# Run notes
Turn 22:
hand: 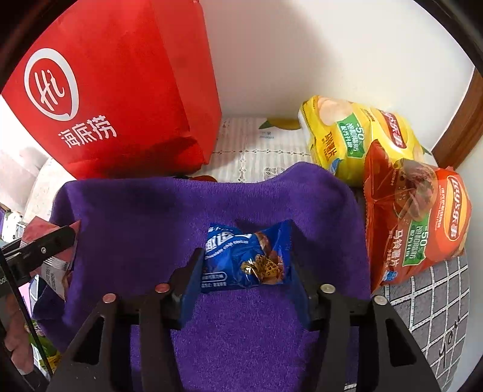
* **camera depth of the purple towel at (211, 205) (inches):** 5.7
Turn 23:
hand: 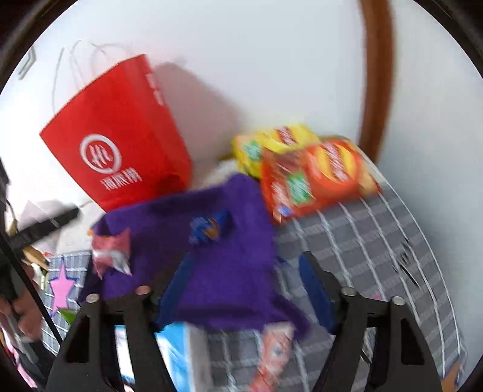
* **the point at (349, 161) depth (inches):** 9.9
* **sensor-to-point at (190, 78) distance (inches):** 11.1
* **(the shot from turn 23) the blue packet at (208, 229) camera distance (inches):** 10.7
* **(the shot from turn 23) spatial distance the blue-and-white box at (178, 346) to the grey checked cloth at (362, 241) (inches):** 10.6
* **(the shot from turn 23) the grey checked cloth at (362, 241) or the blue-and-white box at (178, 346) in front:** blue-and-white box
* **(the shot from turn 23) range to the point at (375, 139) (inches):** 15.6
